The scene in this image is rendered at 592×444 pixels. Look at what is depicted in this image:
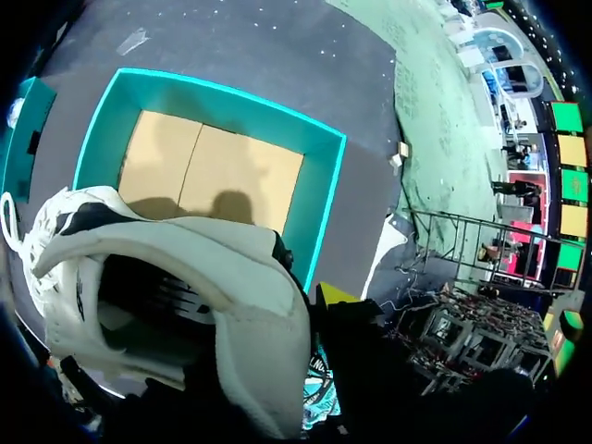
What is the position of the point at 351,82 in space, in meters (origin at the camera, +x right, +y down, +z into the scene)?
(0.401, -1.032, 1.269)

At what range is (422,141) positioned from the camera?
66.07 inches

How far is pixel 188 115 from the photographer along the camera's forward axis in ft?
0.897

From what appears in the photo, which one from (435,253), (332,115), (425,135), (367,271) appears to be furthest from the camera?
(435,253)

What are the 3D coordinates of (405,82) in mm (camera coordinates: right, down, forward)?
(1166, -1446, 1587)

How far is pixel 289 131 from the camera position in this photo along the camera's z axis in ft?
0.954

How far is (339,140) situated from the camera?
0.271 m

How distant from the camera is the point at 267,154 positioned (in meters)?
0.359

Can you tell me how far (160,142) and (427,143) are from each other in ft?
7.529

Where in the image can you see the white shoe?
[166, 268]

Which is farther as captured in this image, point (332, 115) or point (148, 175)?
point (332, 115)

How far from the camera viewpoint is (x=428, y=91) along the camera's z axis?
1778 mm

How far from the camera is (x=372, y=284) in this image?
1575mm

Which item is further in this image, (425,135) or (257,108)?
(425,135)

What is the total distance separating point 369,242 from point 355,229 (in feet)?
0.211

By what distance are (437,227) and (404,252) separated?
0.622m

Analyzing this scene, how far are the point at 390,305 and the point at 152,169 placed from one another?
2167 mm

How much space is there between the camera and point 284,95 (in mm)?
1073
